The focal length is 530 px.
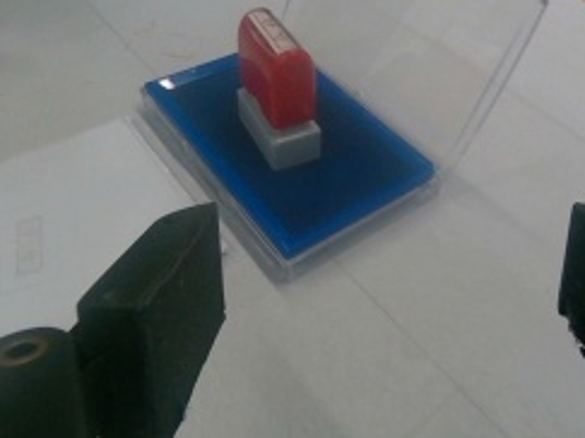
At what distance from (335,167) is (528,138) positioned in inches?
4.50

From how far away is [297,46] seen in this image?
20.7cm

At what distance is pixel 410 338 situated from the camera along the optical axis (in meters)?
0.198

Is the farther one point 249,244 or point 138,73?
point 138,73

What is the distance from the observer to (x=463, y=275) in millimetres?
215

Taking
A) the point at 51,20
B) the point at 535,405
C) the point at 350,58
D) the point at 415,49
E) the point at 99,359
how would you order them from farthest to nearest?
1. the point at 51,20
2. the point at 350,58
3. the point at 415,49
4. the point at 535,405
5. the point at 99,359

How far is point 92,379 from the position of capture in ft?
0.231

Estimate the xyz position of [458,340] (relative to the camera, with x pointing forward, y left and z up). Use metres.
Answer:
(0.196, -0.064, -0.047)

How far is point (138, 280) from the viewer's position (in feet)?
0.248

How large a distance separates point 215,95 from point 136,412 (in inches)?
8.56

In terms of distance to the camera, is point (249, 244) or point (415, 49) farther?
point (415, 49)

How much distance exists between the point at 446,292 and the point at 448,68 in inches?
4.21

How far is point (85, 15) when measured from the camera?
0.351 m

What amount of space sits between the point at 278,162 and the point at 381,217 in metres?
0.053

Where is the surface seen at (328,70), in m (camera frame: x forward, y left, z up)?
(0.307, -0.022, 0.087)

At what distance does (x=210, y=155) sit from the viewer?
242 mm

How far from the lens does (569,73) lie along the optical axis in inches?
12.14

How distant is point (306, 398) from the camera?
184mm

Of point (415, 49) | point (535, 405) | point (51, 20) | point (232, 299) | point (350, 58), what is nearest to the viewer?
point (535, 405)

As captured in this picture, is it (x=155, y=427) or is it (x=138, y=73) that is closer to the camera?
(x=155, y=427)

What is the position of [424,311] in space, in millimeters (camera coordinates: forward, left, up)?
(205, -53, -37)

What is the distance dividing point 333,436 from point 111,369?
0.401 ft

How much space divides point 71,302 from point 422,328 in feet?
0.440
